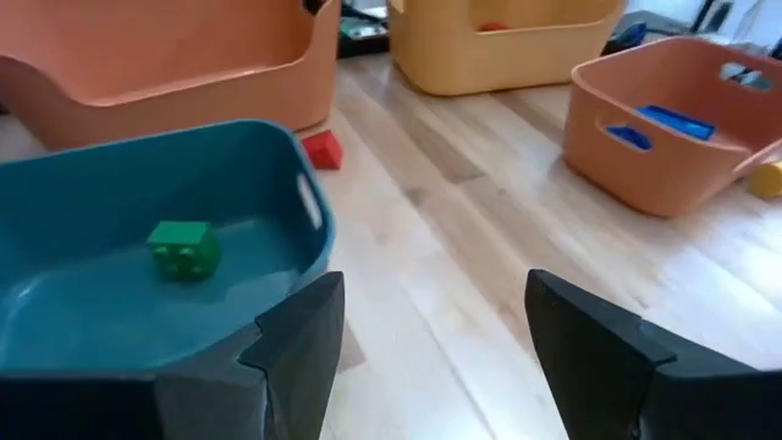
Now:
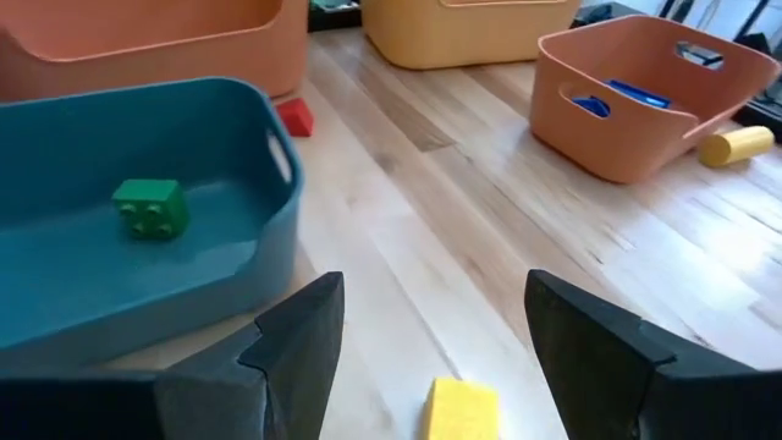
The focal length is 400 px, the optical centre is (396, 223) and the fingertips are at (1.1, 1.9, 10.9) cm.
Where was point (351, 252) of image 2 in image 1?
[381, 293]
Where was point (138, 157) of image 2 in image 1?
[172, 198]
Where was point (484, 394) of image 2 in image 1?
out of view
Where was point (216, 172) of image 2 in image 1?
[248, 211]
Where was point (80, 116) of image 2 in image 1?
[118, 162]
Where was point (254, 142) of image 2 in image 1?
[285, 182]
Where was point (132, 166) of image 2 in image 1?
[166, 207]
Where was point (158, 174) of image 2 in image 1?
[191, 213]
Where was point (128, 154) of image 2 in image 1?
[163, 196]
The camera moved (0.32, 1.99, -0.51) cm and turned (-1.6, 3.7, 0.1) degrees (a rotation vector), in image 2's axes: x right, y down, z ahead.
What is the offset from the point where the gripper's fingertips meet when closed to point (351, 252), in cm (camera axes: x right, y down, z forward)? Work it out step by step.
Same point in image 1: (381, 293)
Lens distortion: small
With the camera's turn undone = (381, 293) rotated by (1.6, -3.7, -0.1) degrees = (355, 282)
Disparity in y = 282 - 252 = 30 px
Pixels from centre = 282 - 223 = 59 px
Depth = (focal length · move down - pixels from centre · move ahead) / disparity = (400 · 1.99 - 59 · (-0.51)) / 30 = (796 - (-30.09)) / 30 = 826.09 / 30 = 27.5 cm
Right of the camera = (x - centre x) · depth / focal length = (351 - 396) · 27.5 / 400 = -3.1 cm
Down from the camera = (y - centre y) · depth / focal length = (252 - 223) · 27.5 / 400 = 2.0 cm
Offset = (right, down, depth) - fingertips = (-3.1, 2.0, 27.5) - (1.1, 1.9, 10.9) = (-4.2, 0.1, 16.6) cm
Between the fingers? no
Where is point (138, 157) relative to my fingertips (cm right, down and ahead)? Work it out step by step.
Same point in image 1: (172, 198)
Lens distortion: small
With the camera's turn undone = (172, 198) rotated by (1.6, -3.7, -0.1) degrees = (136, 186)
Disparity in y = 186 - 157 = 29 px
Pixels from centre = 186 - 223 = -37 px
Depth = (focal length · move down - pixels from centre · move ahead) / disparity = (400 · 1.99 - (-37) · (-0.51)) / 29 = (796 - 18.87) / 29 = 777.13 / 29 = 26.8 cm
Right of the camera ≈ -17.5 cm
Down from the camera ≈ -4.5 cm
Offset = (right, down, depth) - fingertips = (-17.5, -4.5, 26.8) - (1.1, 1.9, 10.9) = (-18.6, -6.4, 15.9) cm
Between the fingers? no
